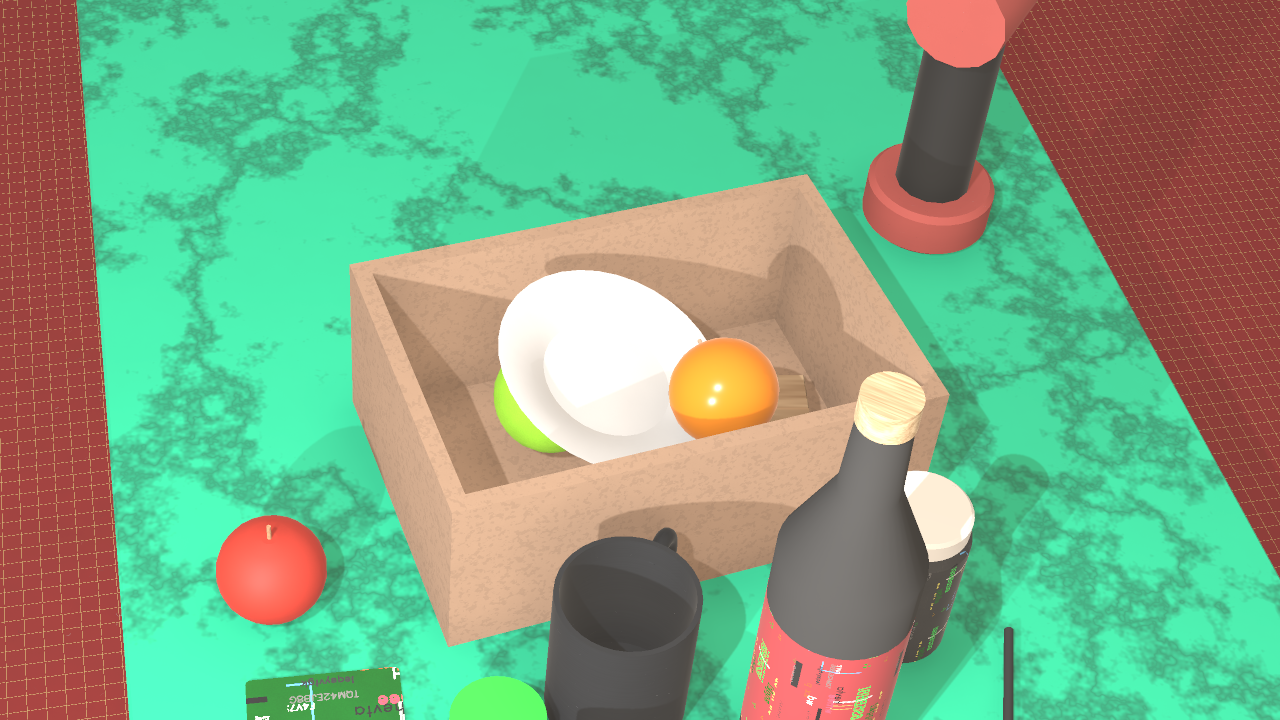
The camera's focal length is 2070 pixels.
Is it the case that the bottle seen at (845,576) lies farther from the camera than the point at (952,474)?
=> no
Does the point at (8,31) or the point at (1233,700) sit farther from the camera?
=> the point at (8,31)
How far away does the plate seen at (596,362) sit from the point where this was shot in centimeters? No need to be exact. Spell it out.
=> one hundred twenty-three centimetres
